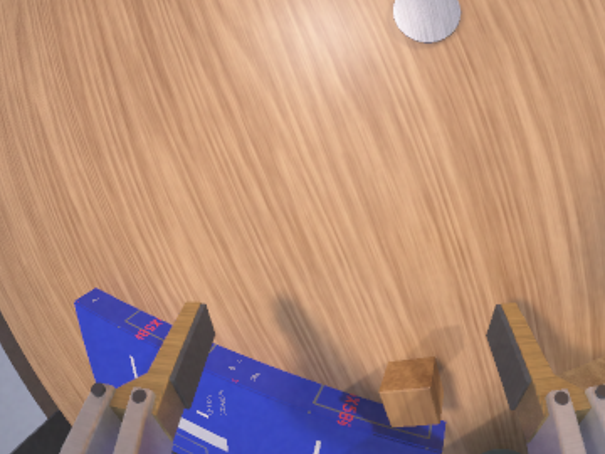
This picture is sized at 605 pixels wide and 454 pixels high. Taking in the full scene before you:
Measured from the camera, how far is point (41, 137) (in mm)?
207

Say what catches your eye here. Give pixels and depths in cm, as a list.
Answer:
- book (274, 438): 17.5 cm
- block (412, 392): 13.3 cm
- coin (427, 12): 10.8 cm

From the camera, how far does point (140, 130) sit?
171 millimetres

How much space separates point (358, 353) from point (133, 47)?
0.592 feet

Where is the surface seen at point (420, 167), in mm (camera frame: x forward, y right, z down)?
(128, 41, -21)

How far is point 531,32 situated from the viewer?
98 millimetres

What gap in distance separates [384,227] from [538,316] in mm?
72

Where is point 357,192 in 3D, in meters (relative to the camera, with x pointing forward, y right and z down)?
(0.140, 0.020, -0.013)

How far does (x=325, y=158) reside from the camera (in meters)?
0.141

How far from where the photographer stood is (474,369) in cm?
14.3

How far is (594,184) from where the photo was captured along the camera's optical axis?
0.104 metres

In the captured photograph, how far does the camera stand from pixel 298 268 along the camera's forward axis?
16.0cm

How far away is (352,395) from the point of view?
0.170 metres

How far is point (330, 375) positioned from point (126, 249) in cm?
13.1
